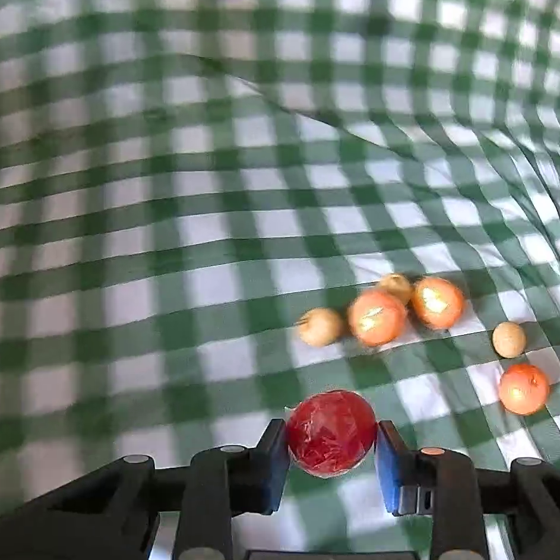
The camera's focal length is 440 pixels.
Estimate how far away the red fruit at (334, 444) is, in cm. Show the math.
Real size ~ 2.7 cm
Edges: (322, 393), (342, 474)
Size in the image = sqrt((342 - 322)**2 + (474 - 393)**2) = 83 px
Distance = focal length * real size / size in the image = 440 * 2.7 / 83 = 14.3 cm
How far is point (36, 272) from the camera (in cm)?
27.6
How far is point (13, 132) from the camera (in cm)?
32.2
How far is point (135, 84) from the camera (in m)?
0.35
